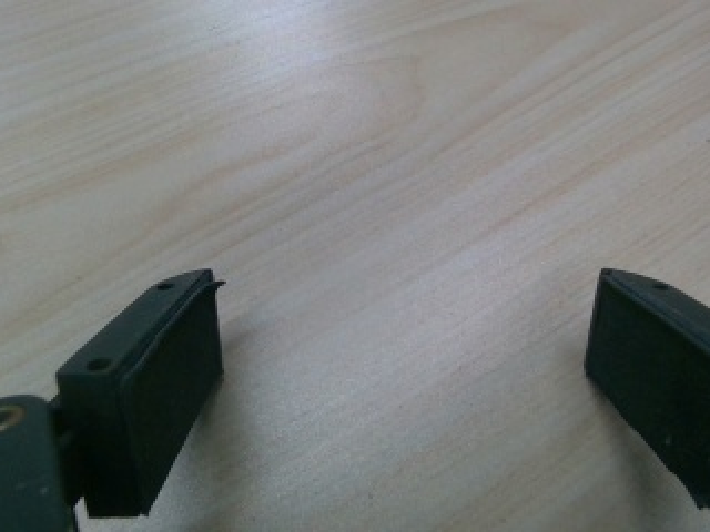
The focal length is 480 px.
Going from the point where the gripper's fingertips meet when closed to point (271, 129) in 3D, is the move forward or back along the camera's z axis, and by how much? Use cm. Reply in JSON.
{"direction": "forward", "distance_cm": 2.8}

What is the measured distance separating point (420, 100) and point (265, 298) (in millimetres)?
78

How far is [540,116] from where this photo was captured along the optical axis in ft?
0.468

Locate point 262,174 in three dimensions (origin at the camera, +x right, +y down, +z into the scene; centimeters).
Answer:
(-2.5, -2.5, 13.2)

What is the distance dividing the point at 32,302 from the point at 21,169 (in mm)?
44

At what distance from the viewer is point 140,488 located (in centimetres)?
6.0

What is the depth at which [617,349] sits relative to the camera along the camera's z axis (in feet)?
0.276

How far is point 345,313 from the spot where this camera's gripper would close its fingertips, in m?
0.013

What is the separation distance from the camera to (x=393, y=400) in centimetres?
10.3

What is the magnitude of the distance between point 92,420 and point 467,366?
0.075m

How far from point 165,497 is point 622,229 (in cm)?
12.4

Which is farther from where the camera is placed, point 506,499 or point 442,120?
point 442,120

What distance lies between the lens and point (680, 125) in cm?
14.0

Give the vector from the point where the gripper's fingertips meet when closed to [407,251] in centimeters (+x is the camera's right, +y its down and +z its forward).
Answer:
(0.3, -1.0, 0.8)

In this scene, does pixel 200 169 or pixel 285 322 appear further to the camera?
pixel 200 169

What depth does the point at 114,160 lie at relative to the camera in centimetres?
13.5

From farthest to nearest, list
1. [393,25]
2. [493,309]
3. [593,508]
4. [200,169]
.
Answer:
[393,25] > [200,169] > [493,309] > [593,508]

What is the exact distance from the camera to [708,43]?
0.156 metres

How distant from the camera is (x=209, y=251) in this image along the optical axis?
0.395 feet

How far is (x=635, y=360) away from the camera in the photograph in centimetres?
8.0

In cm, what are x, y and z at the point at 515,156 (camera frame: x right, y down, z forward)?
(4.5, -3.1, 13.5)

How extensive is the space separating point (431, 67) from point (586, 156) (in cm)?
5.5

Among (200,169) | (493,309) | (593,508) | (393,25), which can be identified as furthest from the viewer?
(393,25)

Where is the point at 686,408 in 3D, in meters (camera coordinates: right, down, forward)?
(0.048, 0.021, 0.069)

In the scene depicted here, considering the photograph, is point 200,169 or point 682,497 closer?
point 682,497

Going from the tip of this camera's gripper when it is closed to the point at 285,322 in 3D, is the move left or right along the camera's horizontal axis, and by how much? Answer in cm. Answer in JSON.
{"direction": "left", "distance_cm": 2.6}

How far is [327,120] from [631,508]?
4.71 inches
